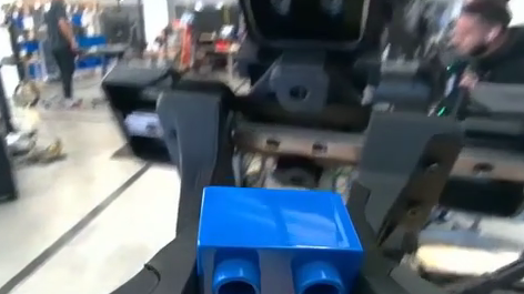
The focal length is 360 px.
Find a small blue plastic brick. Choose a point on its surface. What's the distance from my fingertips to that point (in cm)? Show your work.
Where the fingertips would meet: pixel (261, 240), depth ≈ 11.0 cm
Small blue plastic brick: pixel (281, 252), depth ≈ 7.2 cm
Ahead = object depth - fingertip depth = 7.2 - 11.0 = -3.8 cm
Right of the fingertips ≈ 0.1 cm
Down from the fingertips ≈ -0.4 cm
Total distance = sqrt(ahead^2 + right^2 + down^2) = sqrt((-3.8)^2 + 0.1^2 + (-0.4)^2) = 3.8 cm
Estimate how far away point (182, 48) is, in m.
5.521
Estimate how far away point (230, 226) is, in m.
0.076
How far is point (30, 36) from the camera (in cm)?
458.4
